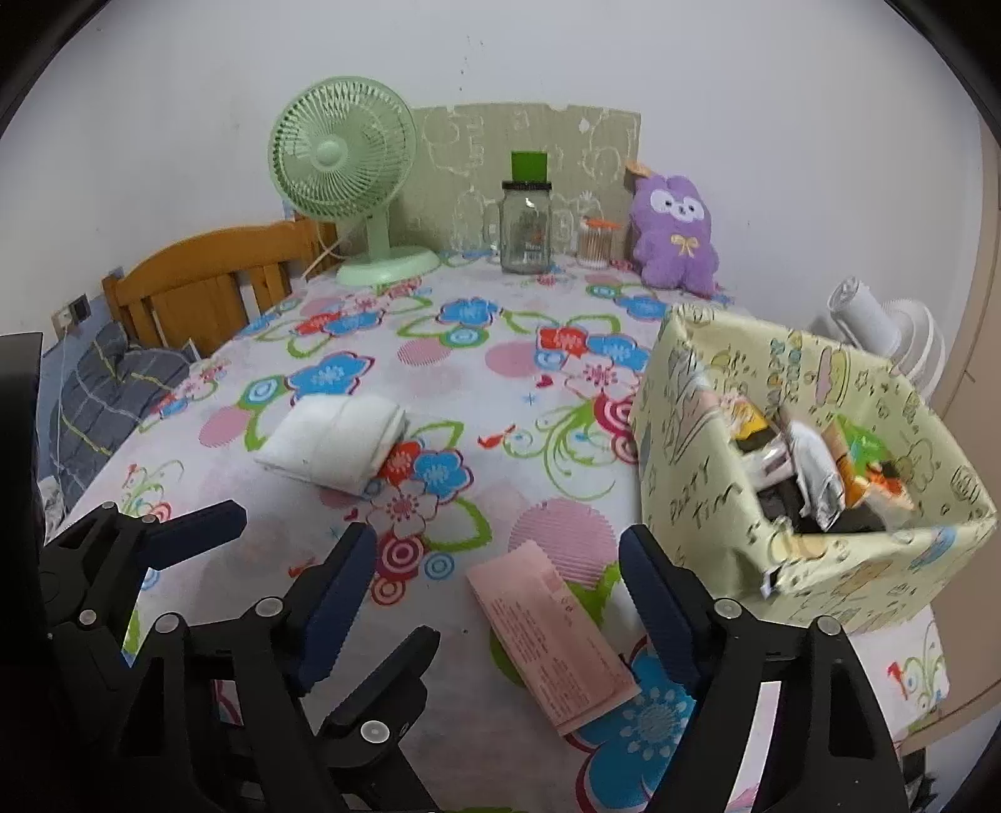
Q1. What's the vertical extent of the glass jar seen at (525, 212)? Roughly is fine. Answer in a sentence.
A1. I'd say 13 cm.

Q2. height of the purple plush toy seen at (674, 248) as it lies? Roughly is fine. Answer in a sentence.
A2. I'd say 15 cm.

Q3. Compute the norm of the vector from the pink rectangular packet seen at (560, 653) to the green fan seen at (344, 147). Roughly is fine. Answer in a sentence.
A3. I'd say 54 cm.

